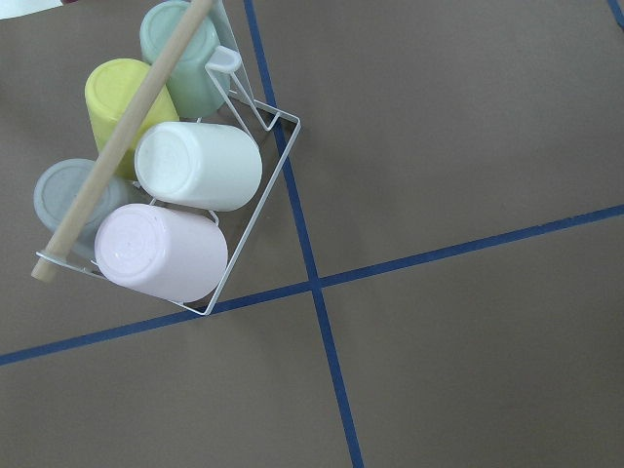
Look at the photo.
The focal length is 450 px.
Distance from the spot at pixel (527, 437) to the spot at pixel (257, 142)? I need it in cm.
39.2 cm
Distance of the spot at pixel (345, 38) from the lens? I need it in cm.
51.2 cm
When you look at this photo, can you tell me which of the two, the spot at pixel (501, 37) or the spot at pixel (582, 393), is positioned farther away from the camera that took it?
The spot at pixel (501, 37)
